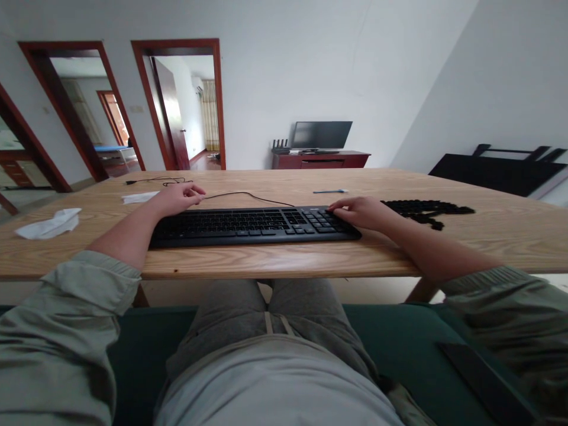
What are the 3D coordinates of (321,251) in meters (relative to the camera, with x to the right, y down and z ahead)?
(0.059, 0.089, 0.349)

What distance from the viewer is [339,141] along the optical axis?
2.659 m

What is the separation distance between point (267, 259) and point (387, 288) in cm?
109.4

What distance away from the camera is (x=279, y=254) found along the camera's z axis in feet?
1.071

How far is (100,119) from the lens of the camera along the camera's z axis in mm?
3971

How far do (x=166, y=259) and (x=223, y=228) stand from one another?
128 mm

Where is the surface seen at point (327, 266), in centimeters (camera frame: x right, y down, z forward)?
(6.3, 11.2, 31.9)

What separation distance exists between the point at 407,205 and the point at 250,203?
1.340ft

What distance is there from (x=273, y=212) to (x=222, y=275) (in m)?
0.224

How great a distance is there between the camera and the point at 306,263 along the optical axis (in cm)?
31.5

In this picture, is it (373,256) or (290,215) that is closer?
(373,256)

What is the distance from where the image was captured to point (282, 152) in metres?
2.393

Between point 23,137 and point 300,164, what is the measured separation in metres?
3.188

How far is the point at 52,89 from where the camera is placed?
1359mm

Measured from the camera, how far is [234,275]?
0.895ft

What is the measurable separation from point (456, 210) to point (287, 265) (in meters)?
0.509

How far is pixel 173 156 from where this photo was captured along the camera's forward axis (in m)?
2.462

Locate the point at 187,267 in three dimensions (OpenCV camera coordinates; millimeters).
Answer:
(-150, 114, 262)

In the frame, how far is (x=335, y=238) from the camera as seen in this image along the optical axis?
1.279 feet
